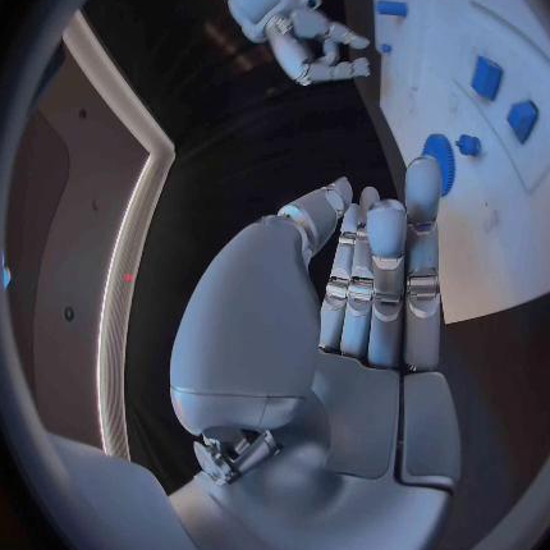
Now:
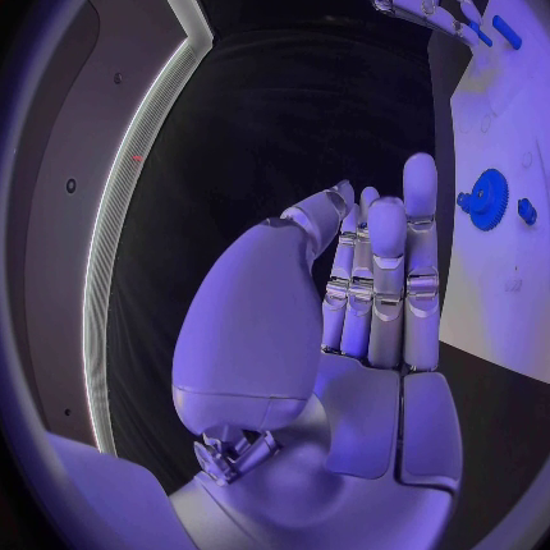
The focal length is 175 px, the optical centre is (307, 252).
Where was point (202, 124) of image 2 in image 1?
[181, 229]
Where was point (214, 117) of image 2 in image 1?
[190, 219]
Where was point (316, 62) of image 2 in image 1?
[266, 134]
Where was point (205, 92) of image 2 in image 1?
[177, 199]
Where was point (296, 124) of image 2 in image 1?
[263, 198]
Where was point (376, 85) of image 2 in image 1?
[323, 128]
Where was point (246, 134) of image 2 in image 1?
[222, 225]
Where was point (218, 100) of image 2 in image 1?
[190, 202]
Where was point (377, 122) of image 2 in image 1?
[334, 160]
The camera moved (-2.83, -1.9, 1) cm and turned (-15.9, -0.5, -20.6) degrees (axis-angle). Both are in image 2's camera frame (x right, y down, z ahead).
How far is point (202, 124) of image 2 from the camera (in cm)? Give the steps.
Match in image 1: (181, 229)
Lens distortion: too large to triangulate
Depth by eye: about 78.2 cm
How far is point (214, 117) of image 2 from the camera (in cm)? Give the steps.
Match in image 1: (190, 219)
Lens distortion: too large to triangulate
Depth by eye: about 77.8 cm
